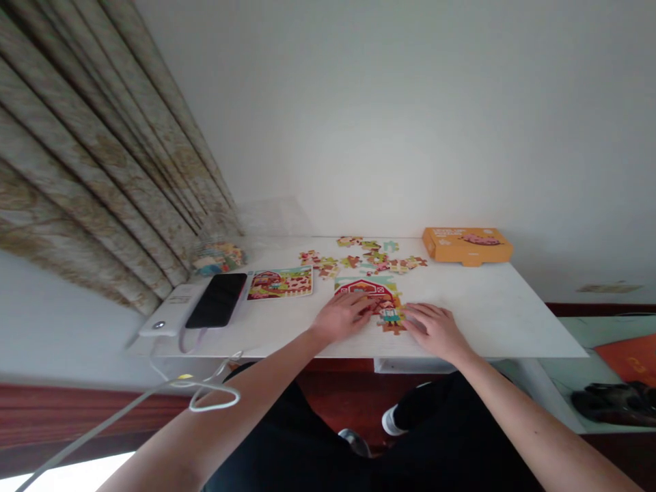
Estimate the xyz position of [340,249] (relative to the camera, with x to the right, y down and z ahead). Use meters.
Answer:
(0.043, 0.013, 0.675)

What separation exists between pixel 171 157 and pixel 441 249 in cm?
69.1

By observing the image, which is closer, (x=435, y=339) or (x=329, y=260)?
(x=435, y=339)

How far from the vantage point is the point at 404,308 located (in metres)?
0.469

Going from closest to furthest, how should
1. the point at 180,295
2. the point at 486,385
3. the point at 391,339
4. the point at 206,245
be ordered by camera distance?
the point at 486,385 < the point at 391,339 < the point at 180,295 < the point at 206,245

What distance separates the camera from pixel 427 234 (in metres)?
0.636

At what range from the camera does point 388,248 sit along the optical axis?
0.656 meters

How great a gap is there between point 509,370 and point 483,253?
0.476 metres

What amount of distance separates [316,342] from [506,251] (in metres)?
0.611

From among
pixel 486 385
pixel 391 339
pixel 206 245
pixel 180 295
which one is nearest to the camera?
pixel 486 385

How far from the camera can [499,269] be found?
0.547 metres

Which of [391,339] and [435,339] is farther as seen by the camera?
[391,339]

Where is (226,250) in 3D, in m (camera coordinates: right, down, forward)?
(-0.273, 0.017, 0.633)

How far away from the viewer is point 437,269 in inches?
22.33

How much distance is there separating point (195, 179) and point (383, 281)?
0.571 m

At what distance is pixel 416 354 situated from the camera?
0.381 m

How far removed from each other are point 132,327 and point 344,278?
460 millimetres

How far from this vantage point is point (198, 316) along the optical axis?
1.932 feet

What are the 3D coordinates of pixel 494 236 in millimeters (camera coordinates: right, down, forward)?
(513, -37, 589)

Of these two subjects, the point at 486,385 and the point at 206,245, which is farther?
the point at 206,245

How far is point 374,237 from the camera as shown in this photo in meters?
0.721

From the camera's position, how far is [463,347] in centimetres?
35.0

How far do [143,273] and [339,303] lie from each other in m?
0.392
